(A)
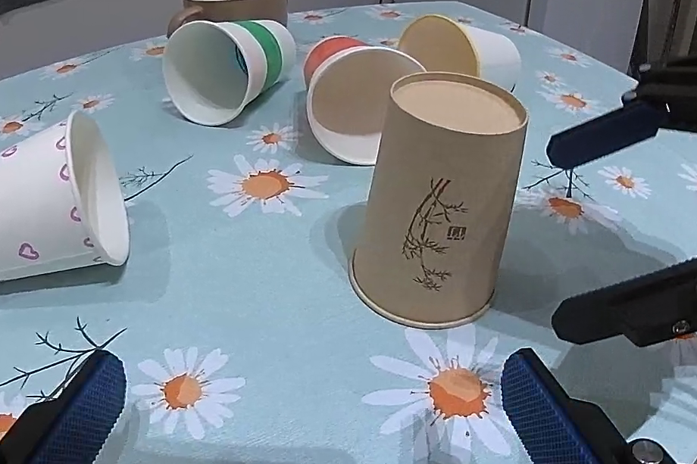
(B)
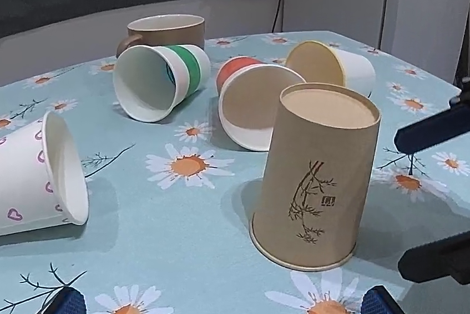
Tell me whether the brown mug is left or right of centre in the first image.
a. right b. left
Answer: b
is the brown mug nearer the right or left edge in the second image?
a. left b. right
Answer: a
